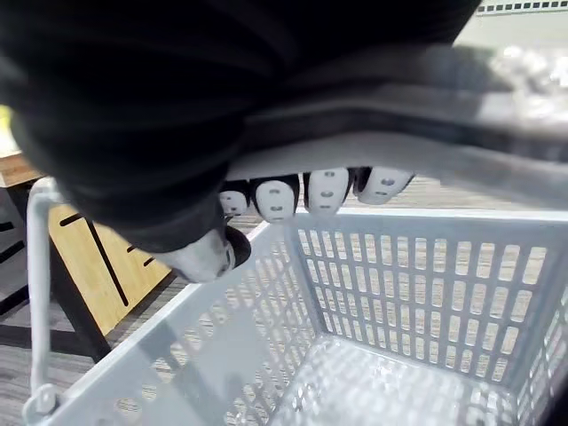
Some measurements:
So which is further, the point at (290, 381) or the handle at (418, 151)?
the point at (290, 381)
Between the point at (264, 175) and the point at (396, 269), which is nearer the lens?
the point at (264, 175)
What is the depth value of the point at (264, 129), in centimeters?
6.4 cm
I wonder if the point at (493, 273) is further away from the camera than the point at (345, 180).
yes
Give the 3D distance separating the point at (290, 381) and the handle at (418, 151). In centimeters, please.
34.7 cm
Could you work out the distance between the point at (264, 175) and the point at (264, 129), in centimeters?
1.6 cm
How much distance separates the camera from the point at (33, 69), in centimeters?
4.1 cm
I'm wondering how far the point at (493, 273) is from the point at (33, 69). In centimeters, please.
29.7 cm
